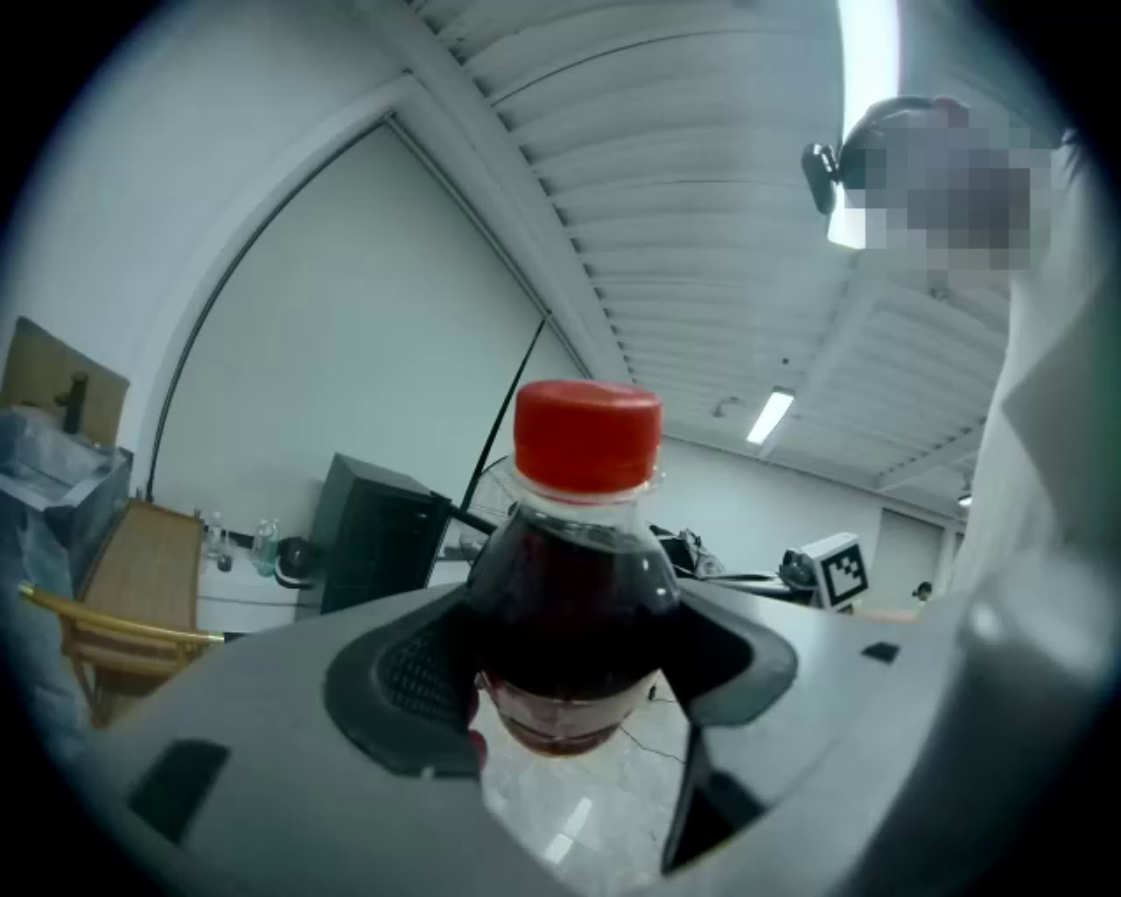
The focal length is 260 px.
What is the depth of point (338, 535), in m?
0.704
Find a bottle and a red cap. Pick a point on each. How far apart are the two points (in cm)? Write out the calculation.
Bottle: at (573, 600), depth ≈ 7.4 cm
Red cap: at (582, 435), depth ≈ 6.7 cm
Gap across the image ≈ 5.0 cm
Depth gap = 7.4 - 6.7 = 0.7 cm
Total distance = √(gap across the image² + depth gap²) = √(5.0² + 0.7²) = 5.0 cm
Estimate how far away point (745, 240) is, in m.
1.152
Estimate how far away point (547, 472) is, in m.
0.072
